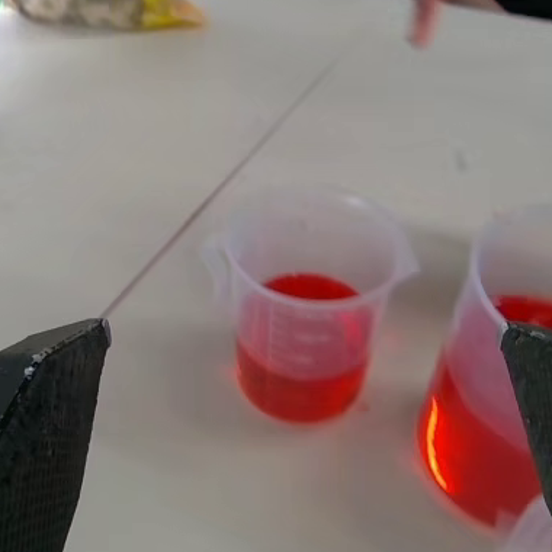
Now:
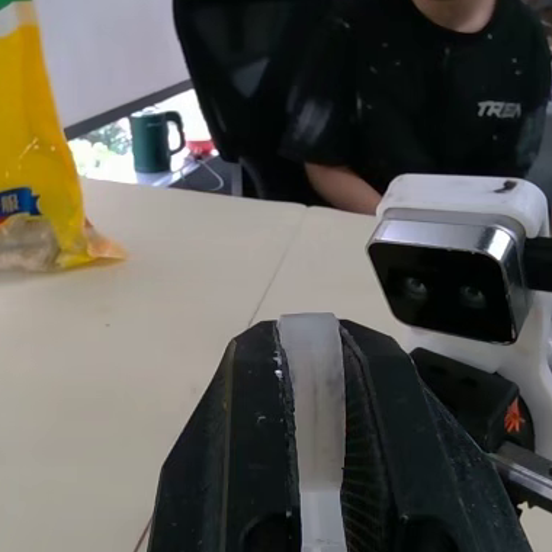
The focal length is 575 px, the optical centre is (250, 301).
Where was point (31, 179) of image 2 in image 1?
out of view
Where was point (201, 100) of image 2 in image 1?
out of view
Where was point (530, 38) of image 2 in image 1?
out of view
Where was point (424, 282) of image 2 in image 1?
moved
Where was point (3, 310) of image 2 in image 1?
[91, 54]
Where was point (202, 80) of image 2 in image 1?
out of view
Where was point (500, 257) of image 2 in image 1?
out of view
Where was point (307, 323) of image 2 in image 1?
moved
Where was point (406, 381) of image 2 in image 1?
on the gripper
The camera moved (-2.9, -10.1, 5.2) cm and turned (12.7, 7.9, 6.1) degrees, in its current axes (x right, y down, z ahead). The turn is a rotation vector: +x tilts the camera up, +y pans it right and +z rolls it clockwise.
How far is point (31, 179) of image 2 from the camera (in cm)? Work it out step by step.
In image 1: out of view, so can't triangulate
Depth by eye ≈ 50.9 cm
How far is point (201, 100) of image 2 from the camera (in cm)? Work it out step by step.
In image 1: out of view, so can't triangulate
Depth by eye ≈ 104.0 cm
